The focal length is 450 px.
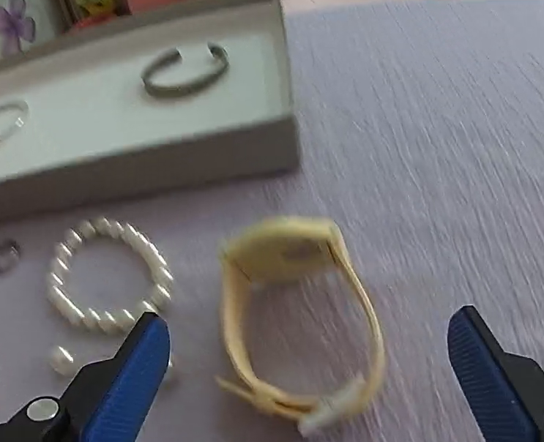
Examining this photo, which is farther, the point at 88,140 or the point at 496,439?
the point at 88,140

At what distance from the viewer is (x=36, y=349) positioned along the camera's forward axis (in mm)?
187

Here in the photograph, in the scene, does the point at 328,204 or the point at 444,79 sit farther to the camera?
the point at 444,79

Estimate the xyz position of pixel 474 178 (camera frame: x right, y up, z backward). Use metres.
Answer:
(0.100, 0.021, -0.208)

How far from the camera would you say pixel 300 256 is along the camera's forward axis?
0.537ft

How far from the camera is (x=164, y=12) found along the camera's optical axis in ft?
1.18

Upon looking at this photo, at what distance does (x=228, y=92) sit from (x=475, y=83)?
164 millimetres

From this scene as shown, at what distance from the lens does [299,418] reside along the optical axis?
0.13m

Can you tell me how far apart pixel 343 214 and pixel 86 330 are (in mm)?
130

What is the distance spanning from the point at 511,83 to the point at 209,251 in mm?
217

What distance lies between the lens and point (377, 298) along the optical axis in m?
0.18

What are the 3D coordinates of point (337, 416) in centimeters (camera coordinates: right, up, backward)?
(1.9, -6.1, -13.0)

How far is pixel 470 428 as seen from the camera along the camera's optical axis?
133 mm

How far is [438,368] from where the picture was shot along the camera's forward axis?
0.495 feet

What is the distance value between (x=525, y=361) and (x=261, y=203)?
6.20 inches

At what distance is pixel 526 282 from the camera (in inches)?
6.49

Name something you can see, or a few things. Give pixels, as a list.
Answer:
- pale yellow rubber watch band (304, 330)
- white pearl bead bracelet (110, 275)

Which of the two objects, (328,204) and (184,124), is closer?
(328,204)
